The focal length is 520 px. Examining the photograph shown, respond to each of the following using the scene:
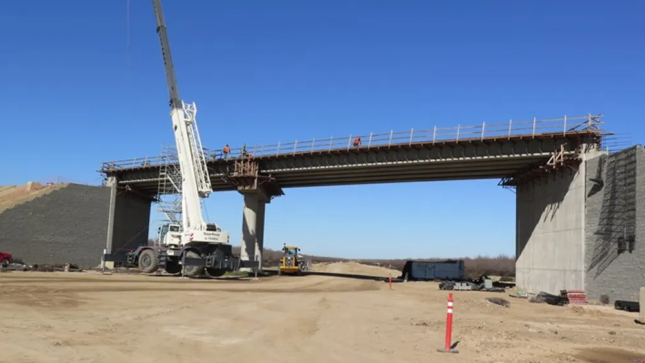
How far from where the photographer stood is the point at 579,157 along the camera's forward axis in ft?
110

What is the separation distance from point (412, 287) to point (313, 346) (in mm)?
29526

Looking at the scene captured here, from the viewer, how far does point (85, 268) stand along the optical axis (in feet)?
170

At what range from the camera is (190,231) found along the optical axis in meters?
36.1

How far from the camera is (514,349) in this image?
12.1 metres

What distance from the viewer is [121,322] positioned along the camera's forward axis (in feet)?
44.5

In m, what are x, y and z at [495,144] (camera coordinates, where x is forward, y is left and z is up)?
(38.37, -12.63, 2.73)

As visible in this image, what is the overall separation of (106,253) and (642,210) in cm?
3744

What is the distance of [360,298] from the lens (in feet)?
87.2

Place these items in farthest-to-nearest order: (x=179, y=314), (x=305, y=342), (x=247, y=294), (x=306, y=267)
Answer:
(x=306, y=267)
(x=247, y=294)
(x=179, y=314)
(x=305, y=342)

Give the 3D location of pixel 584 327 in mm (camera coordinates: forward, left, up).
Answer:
(17612, -8790, -4889)

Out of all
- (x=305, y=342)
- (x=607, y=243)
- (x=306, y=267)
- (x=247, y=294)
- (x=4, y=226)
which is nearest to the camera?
(x=305, y=342)

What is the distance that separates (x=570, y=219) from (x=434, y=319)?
19187 millimetres

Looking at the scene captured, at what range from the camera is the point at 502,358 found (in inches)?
425

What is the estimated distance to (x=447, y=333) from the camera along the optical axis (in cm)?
1147

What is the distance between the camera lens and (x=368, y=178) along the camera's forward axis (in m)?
49.2

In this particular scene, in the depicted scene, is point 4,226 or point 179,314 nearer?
point 179,314

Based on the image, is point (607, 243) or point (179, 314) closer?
point (179, 314)

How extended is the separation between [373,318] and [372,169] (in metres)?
28.1

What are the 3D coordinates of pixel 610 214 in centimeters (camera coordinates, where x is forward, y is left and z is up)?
(2898, -1590, -181)

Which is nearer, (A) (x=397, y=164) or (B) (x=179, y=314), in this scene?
(B) (x=179, y=314)

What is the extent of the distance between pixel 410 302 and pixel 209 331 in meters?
14.4

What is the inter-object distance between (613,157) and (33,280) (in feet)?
103
